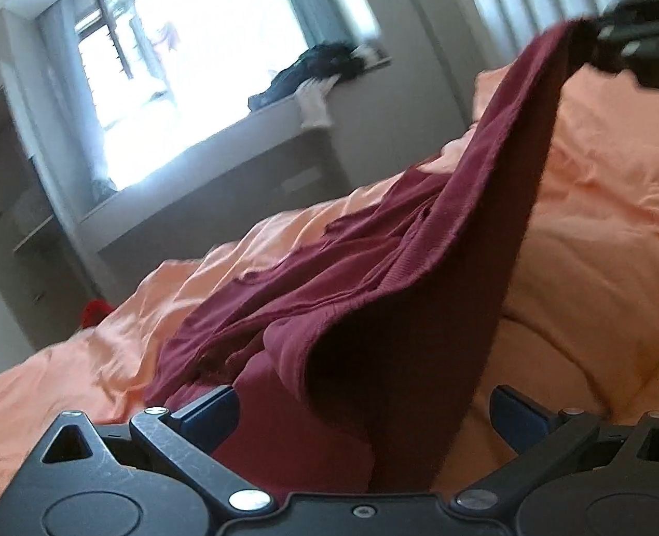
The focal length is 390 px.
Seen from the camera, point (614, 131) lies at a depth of 0.42 metres.
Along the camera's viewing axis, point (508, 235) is 0.15 metres out.
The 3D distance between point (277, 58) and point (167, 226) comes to 1.34 metres.
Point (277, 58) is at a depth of 2.39 metres.
